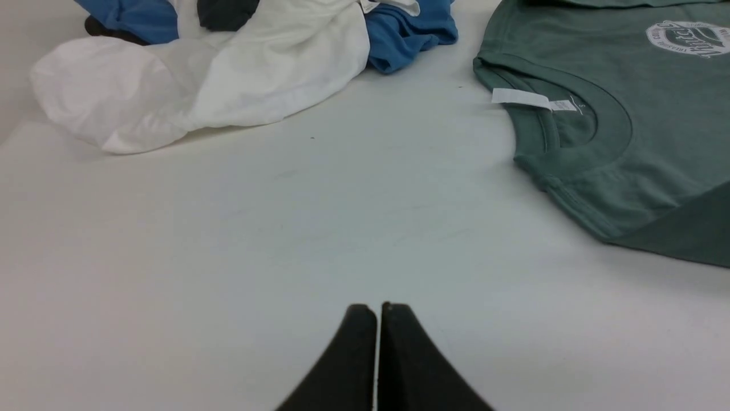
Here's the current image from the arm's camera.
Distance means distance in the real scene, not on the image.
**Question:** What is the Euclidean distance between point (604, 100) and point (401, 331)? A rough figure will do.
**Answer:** approx. 381 mm

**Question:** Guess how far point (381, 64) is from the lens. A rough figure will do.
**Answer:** approx. 475 mm

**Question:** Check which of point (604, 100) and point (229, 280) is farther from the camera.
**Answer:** point (604, 100)

